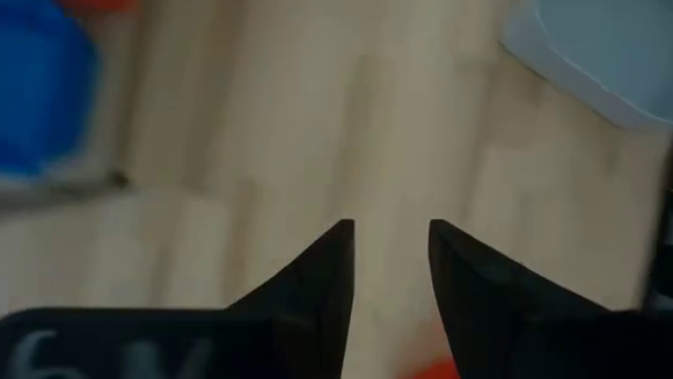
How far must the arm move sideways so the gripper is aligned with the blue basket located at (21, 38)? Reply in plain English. Something like 27.8 centimetres to the left.
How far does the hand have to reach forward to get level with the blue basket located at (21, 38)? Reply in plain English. About 21.1 centimetres, forward only.
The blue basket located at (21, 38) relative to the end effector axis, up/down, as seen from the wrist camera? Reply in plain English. A correction of 5.6 centimetres up.
